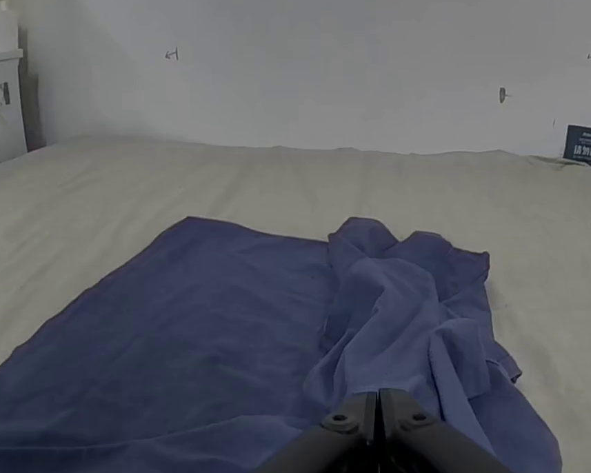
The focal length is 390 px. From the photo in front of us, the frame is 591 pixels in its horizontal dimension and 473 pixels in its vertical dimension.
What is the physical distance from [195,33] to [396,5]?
1.935 feet

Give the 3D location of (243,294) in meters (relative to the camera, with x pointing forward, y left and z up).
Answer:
(0.403, 0.054, -0.059)

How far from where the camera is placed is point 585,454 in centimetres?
19.9

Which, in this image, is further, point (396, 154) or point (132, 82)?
point (132, 82)

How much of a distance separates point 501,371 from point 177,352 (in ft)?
0.863

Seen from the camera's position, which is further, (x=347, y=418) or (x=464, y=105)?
(x=464, y=105)

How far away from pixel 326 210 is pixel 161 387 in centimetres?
38.8

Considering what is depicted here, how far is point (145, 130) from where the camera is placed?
4.040ft

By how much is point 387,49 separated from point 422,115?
0.694 ft

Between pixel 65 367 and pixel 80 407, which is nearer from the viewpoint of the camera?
pixel 80 407

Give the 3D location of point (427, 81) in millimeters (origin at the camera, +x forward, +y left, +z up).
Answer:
(982, -351, 433)

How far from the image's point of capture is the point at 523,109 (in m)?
0.946

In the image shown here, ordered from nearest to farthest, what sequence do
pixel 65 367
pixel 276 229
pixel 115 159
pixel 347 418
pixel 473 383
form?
pixel 347 418, pixel 473 383, pixel 65 367, pixel 276 229, pixel 115 159

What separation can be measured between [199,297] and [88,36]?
1.216 meters

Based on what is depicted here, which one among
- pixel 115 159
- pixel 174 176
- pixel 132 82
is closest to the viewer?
pixel 174 176

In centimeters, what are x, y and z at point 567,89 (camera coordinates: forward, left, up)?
(88.6, -76.6, 43.1)

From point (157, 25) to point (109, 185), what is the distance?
0.632m

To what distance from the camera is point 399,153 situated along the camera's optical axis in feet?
3.205

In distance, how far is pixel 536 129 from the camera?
0.960 meters

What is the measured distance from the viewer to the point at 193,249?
488 mm

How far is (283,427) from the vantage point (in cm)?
24.7

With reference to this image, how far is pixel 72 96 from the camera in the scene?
1.244 m

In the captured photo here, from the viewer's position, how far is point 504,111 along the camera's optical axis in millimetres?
963
